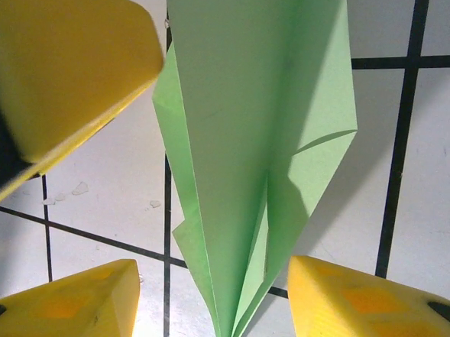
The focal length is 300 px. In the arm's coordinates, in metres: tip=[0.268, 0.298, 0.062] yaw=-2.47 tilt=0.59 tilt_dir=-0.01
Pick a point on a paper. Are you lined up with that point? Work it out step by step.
Paper: at (289, 118)
Where the gripper would land: (254, 234)
Offset right in the image ≈ 0.014 m
Offset up in the image ≈ 0.049 m
Image right, in the arm's axes = (cos(yaw), sin(yaw)) = (cos(-2.47), sin(-2.47)) = (-0.783, -0.622)
Image up, in the arm's axes = (-sin(yaw), cos(yaw)) = (0.622, -0.783)
Move = offset right · image right + offset up · image up = 0.014 · (-0.783, -0.622) + 0.049 · (0.622, -0.783) = (0.020, -0.047) m
New position = tip + move = (0.268, 0.298) + (0.020, -0.047) = (0.288, 0.251) m
Length of the move = √(0.020² + (-0.047)²) = 0.051 m
Lined up (within 0.02 m)? 0.051 ≥ 0.02, so no
